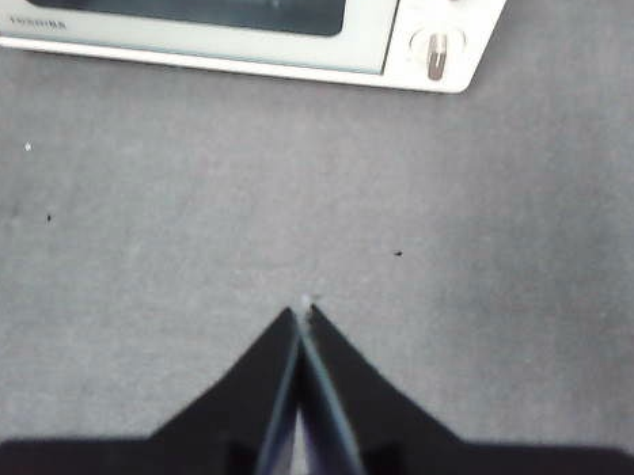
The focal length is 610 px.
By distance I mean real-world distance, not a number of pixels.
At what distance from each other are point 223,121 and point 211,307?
0.486 feet

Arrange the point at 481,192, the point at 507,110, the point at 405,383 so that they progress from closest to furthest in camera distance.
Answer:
the point at 405,383, the point at 481,192, the point at 507,110

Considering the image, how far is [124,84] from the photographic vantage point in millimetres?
475

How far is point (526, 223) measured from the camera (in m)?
0.449

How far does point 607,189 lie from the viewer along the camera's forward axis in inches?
18.28

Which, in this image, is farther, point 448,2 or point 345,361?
point 448,2

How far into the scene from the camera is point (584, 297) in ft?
1.410

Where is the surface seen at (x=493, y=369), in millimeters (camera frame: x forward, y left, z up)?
(406, -114, -86)

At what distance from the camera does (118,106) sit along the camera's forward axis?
1.529 feet

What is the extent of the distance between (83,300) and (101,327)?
0.023 metres

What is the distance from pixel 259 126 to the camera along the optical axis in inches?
18.42

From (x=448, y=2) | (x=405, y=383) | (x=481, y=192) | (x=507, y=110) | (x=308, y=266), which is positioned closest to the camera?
(x=448, y=2)

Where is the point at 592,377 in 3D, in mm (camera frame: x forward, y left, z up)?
(408, -178, -91)

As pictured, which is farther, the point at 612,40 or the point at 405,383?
the point at 612,40

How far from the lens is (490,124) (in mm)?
481

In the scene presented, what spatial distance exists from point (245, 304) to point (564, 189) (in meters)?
0.252

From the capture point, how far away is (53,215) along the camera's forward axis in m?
0.428

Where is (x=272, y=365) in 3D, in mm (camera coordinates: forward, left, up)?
(102, 7, -21)

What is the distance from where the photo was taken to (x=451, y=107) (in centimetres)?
48.6

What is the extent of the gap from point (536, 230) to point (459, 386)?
5.11 inches

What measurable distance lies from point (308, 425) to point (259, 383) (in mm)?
25

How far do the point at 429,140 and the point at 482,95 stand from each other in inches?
2.51
